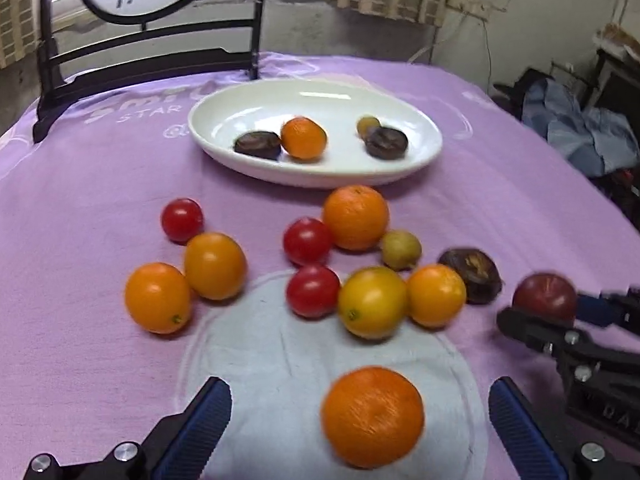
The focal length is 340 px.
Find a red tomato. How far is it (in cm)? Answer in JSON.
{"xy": [313, 291], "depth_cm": 17.9}
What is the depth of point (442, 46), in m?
1.00
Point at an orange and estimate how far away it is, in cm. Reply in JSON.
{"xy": [371, 410], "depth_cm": 12.6}
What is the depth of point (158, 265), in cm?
15.8
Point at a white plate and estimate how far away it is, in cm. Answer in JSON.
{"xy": [236, 111], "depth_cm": 33.0}
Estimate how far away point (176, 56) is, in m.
0.36
